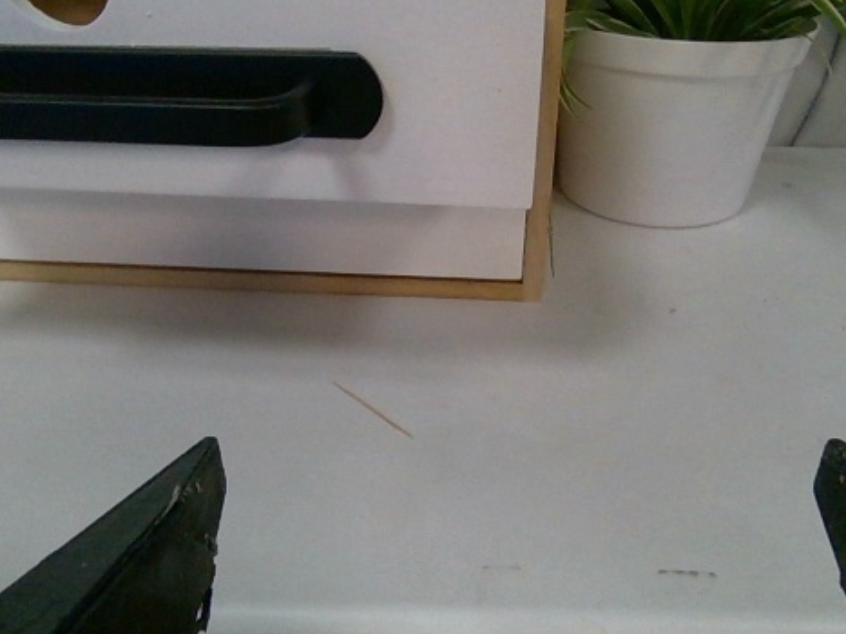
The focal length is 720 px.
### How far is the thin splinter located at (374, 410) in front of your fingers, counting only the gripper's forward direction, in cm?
About 19.9 centimetres

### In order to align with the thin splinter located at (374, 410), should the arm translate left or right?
Left

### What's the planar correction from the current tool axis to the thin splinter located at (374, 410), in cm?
4.4 centimetres to the left, 15.5 centimetres down

